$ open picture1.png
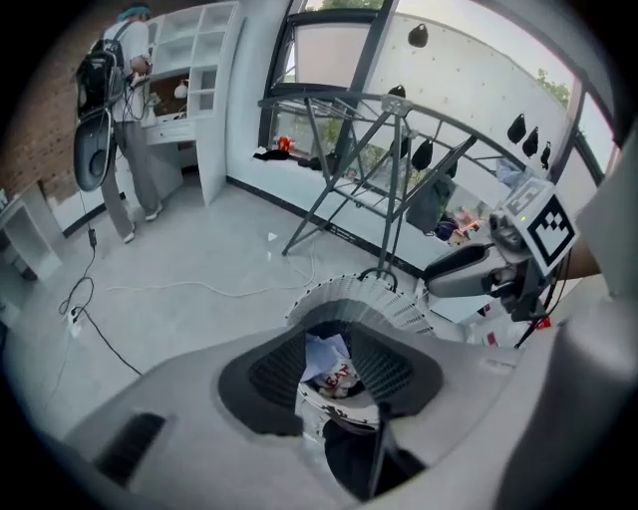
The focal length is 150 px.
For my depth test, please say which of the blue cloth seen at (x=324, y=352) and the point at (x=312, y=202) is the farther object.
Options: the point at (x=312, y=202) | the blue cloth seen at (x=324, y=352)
the point at (x=312, y=202)

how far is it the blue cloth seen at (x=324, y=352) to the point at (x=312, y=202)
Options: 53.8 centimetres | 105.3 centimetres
105.3 centimetres

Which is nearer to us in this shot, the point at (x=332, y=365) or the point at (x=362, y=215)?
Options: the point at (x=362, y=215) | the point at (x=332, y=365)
the point at (x=332, y=365)

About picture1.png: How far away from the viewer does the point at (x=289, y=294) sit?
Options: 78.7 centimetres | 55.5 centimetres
78.7 centimetres

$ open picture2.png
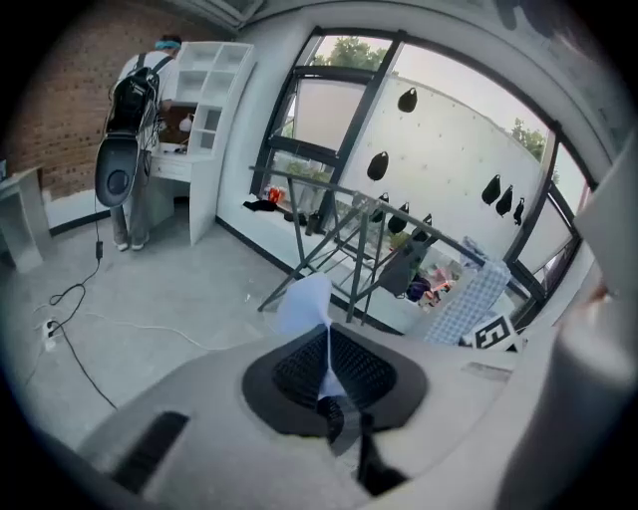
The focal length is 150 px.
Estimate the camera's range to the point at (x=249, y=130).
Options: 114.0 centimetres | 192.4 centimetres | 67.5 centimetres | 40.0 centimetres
114.0 centimetres

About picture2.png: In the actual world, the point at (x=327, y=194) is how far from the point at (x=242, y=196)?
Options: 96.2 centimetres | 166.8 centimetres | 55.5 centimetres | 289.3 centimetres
96.2 centimetres

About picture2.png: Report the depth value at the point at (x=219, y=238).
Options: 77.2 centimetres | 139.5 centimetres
139.5 centimetres

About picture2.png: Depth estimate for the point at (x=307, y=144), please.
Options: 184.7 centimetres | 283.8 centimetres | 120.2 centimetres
120.2 centimetres

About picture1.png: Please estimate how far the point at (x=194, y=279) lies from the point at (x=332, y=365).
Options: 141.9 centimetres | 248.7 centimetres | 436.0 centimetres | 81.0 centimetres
81.0 centimetres

